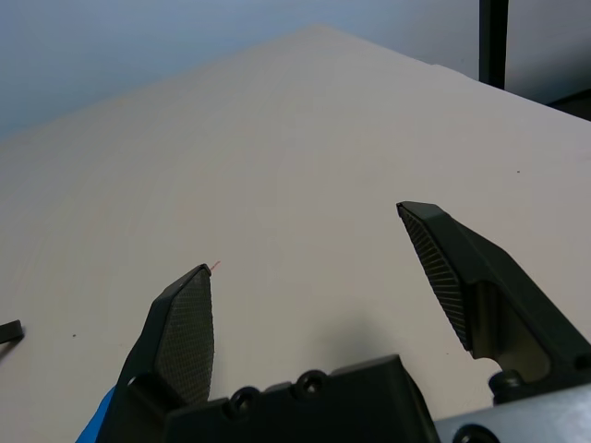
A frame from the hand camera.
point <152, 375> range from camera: 8 cm.
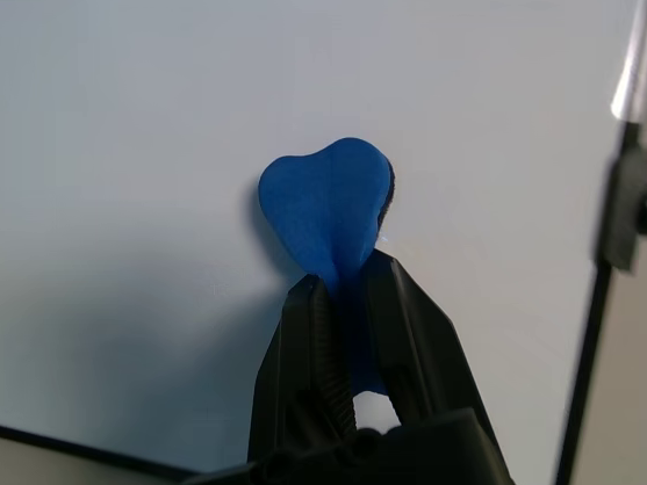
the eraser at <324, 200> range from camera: 13 cm.
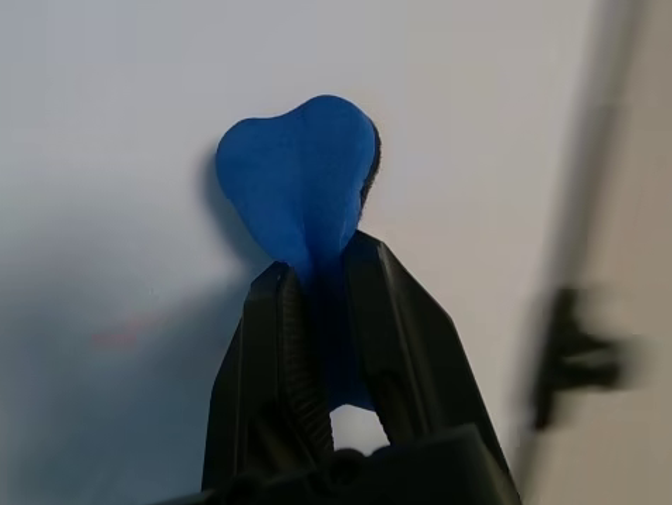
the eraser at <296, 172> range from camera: 13 cm.
